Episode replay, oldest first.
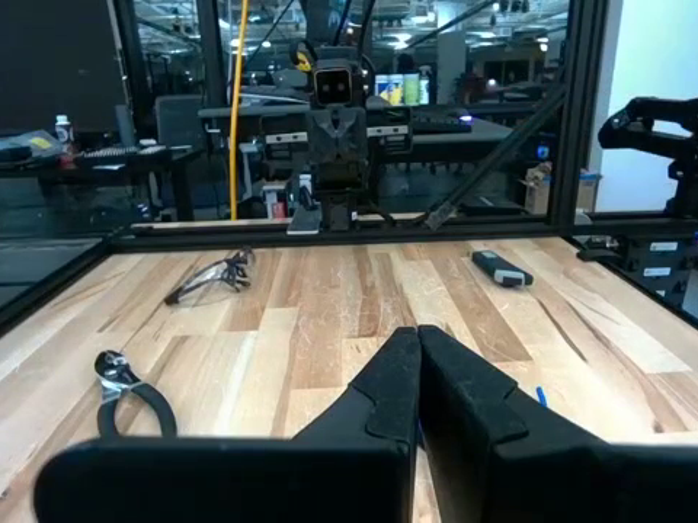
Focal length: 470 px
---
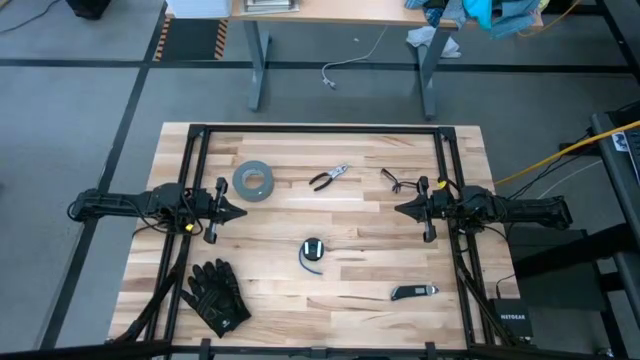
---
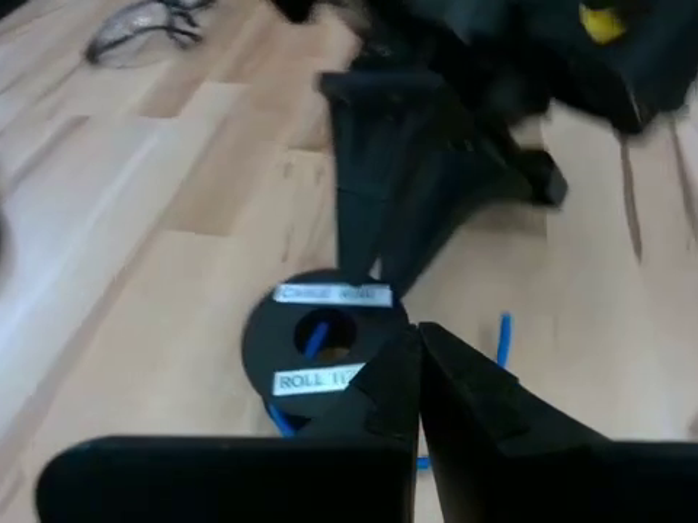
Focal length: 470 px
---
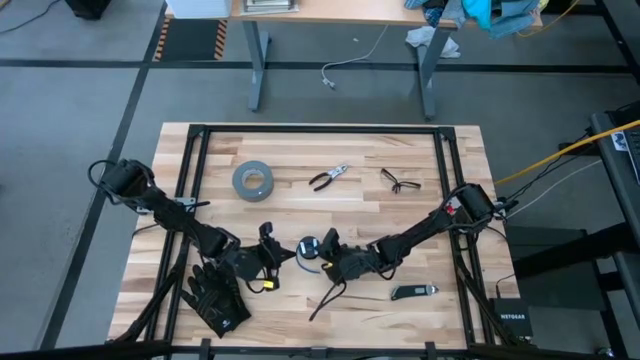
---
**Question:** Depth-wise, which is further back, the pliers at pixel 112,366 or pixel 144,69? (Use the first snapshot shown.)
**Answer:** Pixel 144,69

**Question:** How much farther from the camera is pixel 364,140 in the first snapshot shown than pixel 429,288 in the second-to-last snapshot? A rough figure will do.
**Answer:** 0.3 metres

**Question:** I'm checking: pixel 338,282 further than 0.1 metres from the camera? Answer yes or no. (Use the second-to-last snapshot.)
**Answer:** Yes

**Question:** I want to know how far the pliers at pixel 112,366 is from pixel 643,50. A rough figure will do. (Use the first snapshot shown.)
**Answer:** 3.1 metres

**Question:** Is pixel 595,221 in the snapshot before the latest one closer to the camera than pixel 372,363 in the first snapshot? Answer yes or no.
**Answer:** No

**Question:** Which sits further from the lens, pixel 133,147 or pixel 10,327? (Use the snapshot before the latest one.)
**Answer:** Pixel 133,147

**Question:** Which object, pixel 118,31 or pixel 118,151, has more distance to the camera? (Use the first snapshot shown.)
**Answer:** Pixel 118,31

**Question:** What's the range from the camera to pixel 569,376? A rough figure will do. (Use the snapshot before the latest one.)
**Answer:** 0.2 metres

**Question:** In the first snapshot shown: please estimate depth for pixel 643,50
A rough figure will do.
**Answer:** 2.6 metres

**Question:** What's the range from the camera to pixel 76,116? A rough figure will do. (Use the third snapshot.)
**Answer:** 0.4 metres

